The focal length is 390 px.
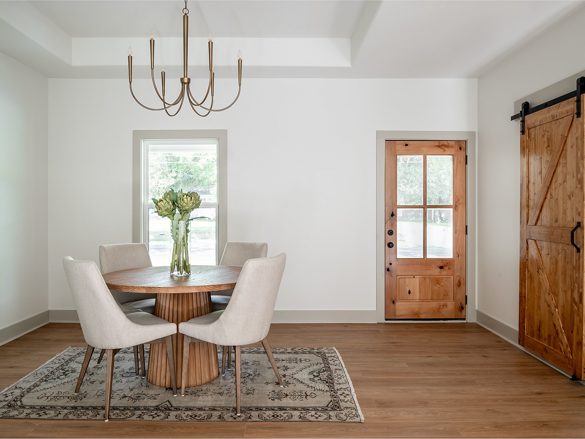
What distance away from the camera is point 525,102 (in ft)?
11.0

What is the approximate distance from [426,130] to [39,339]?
441 cm

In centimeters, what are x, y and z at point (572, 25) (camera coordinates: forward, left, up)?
(287, -202, 140)

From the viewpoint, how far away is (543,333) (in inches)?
122

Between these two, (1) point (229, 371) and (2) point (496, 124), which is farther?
(2) point (496, 124)

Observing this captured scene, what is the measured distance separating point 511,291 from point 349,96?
8.22 feet

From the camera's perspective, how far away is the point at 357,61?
3.72 metres

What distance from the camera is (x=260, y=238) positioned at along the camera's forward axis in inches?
165

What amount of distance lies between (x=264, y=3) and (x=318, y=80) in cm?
121

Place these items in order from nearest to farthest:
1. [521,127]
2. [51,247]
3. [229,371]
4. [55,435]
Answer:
1. [55,435]
2. [229,371]
3. [521,127]
4. [51,247]

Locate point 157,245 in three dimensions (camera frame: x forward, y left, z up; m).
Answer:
(4.24, 1.51, -0.29)

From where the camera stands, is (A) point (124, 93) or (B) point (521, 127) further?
(A) point (124, 93)

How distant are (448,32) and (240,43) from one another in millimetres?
1883

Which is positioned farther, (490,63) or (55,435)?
(490,63)

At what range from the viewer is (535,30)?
3121 millimetres

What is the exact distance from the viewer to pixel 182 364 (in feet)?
8.01

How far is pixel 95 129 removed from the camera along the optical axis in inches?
162

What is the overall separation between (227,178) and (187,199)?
5.12ft

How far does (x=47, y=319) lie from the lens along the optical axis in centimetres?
408

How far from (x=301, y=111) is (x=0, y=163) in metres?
2.93

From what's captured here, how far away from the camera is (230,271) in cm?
287

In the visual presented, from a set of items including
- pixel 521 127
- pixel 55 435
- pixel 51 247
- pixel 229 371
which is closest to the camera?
pixel 55 435

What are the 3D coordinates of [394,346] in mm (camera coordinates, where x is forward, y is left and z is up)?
(3489, -915, -1134)
